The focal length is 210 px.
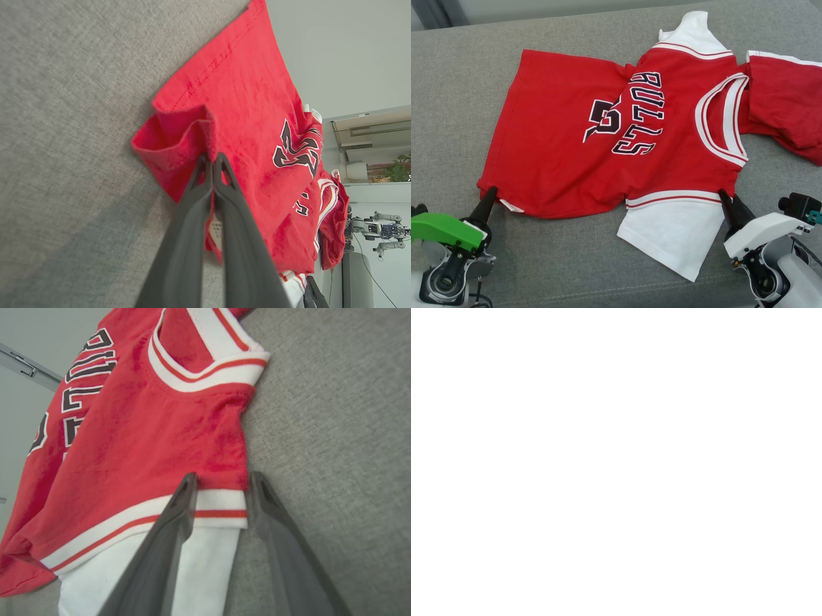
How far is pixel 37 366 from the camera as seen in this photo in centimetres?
60.6

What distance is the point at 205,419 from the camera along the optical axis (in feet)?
0.358

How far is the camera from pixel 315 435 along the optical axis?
3.29 inches

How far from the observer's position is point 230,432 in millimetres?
100

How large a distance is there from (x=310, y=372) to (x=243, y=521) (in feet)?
0.238

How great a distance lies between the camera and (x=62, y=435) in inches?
7.85

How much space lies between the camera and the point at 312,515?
8.0 cm

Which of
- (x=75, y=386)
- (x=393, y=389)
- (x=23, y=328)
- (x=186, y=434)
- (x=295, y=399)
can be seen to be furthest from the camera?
(x=23, y=328)

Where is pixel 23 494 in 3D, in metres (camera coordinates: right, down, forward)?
(-0.169, 0.030, 0.200)

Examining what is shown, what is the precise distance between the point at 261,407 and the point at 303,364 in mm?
26

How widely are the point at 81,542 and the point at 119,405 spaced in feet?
0.330

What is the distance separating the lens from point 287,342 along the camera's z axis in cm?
10.0

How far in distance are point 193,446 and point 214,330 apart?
0.246 ft

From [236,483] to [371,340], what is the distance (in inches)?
3.13

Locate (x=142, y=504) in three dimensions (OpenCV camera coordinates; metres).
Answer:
(-0.038, 0.025, 0.129)

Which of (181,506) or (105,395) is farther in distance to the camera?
(105,395)

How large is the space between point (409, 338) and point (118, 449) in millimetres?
162

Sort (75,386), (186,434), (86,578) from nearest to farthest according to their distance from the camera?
(186,434) → (86,578) → (75,386)

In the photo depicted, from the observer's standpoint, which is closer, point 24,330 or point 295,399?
point 295,399

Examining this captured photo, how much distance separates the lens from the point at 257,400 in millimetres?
104

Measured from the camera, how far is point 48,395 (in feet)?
2.257

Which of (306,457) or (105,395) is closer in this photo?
(306,457)

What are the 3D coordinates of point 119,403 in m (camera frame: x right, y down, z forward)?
(-0.062, -0.042, 0.156)
